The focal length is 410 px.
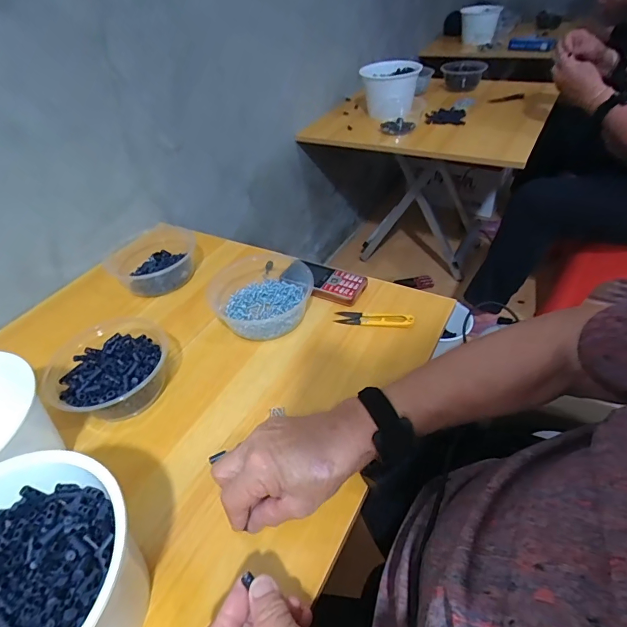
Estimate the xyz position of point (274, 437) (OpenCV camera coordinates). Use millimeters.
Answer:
(-33, 106, 346)

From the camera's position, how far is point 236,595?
28.6 cm

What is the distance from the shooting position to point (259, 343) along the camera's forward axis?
551 mm

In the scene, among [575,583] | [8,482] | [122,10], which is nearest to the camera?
[575,583]

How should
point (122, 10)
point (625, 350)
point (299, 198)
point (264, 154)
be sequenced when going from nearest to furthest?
point (625, 350)
point (122, 10)
point (264, 154)
point (299, 198)

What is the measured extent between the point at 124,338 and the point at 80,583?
296 mm

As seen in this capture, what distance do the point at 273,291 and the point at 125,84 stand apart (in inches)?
17.61

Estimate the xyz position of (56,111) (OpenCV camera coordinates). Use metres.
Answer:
(-0.392, -0.308, 0.621)

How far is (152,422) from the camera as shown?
478 millimetres

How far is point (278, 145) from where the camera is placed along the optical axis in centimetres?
113.4

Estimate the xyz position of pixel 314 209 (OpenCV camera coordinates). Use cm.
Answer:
(0.4, -36.0, 141.0)

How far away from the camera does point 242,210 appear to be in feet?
3.538

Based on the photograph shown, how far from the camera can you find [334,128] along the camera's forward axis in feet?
3.788

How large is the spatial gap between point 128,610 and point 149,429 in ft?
0.588

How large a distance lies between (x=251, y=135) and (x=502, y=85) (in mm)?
807

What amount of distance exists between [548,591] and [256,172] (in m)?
1.050

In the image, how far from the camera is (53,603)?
0.279 metres

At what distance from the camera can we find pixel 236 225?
1055 millimetres

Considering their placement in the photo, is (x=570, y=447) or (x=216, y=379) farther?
(x=216, y=379)

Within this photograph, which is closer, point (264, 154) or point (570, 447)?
point (570, 447)

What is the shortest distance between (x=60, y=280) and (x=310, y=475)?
58.8 cm

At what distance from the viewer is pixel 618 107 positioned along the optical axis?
2.655 feet

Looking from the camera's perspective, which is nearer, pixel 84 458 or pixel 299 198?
pixel 84 458
